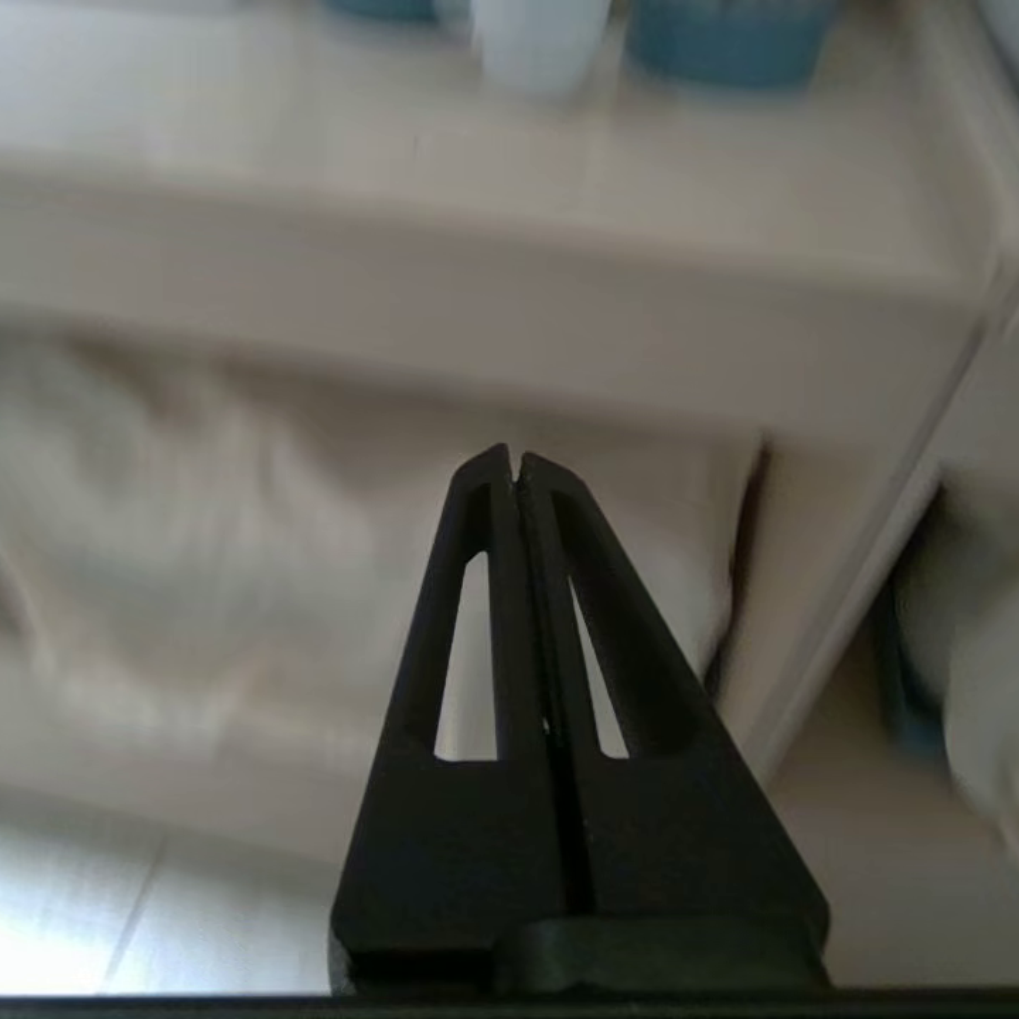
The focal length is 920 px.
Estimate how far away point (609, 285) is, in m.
0.44
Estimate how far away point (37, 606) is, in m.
0.83
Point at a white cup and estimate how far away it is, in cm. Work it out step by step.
Pixel: (544, 65)
Edges: (480, 48), (597, 48)
Span in pixels = 597 - 480 = 117 px
Physical span ≈ 6.5 cm
Distance = focal length × physical span / span in pixels = 920 × 6.5 / 117 = 51.1 cm
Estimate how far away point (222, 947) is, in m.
1.06
